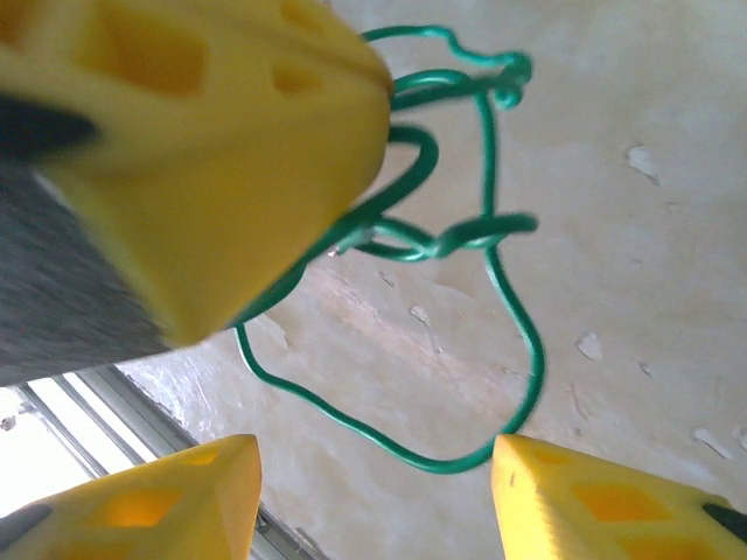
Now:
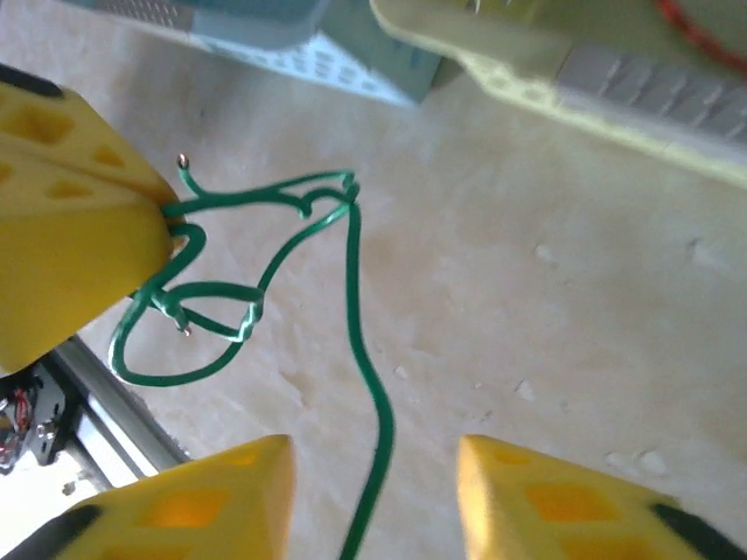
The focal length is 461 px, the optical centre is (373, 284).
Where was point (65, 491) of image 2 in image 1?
[5, 426]
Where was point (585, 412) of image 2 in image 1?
[672, 376]
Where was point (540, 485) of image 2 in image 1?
on the gripper
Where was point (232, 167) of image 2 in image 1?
hidden
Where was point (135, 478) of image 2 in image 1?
[87, 418]
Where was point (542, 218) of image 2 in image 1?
[643, 107]
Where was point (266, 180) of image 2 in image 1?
hidden
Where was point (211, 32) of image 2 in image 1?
out of view
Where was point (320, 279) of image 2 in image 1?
hidden
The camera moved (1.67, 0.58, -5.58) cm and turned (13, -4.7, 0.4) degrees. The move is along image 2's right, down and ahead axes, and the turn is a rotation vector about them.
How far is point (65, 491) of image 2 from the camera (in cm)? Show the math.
Same point in image 1: (5, 426)
Lens distortion: small
Without the rotation = (5, 426) rotated by (-13, 4.7, -0.4) degrees = (32, 540)
Shift in y = 540 - 491 = 49 px
Pixels from centre = 540 - 284 = 256 px
Depth = (focal length * move down - pixels from centre * move ahead) / shift = (461 * 0.58 - 256 * (-5.58)) / 49 = (267.38 - (-1428.48)) / 49 = 1695.86 / 49 = 34.6 cm
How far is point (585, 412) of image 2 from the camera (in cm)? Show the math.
Same point in image 1: (672, 376)
Lens distortion: small
Without the rotation = (672, 376) rotated by (-13, 4.7, -0.4) degrees = (757, 499)
Shift in x = 757 - 585 = 172 px
Pixels from centre = 757 - 373 = 384 px
Depth = (focal length * move right - pixels from centre * move ahead) / shift = (461 * 1.67 - 384 * (-5.58)) / 172 = (769.87 - (-2142.72)) / 172 = 2912.59 / 172 = 16.9 cm
